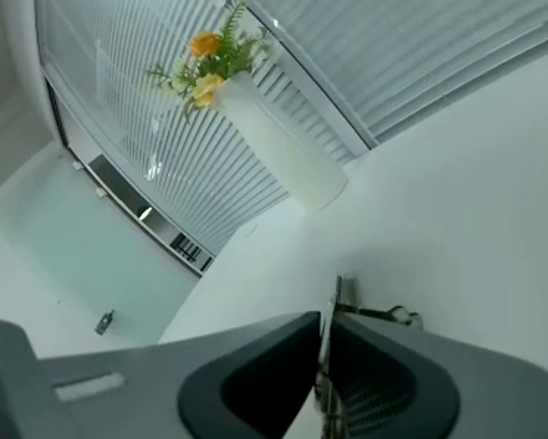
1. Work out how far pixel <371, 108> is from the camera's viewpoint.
Pixel <371, 108> sits about 328 millimetres away.
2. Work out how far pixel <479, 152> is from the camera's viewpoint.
Pixel <479, 152> sits about 149 millimetres away.
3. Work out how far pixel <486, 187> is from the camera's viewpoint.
Pixel <486, 187> sits about 125 millimetres away.
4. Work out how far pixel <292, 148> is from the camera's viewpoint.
Pixel <292, 148> sits about 319 millimetres away.
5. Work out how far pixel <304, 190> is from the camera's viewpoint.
Pixel <304, 190> sits about 342 millimetres away.
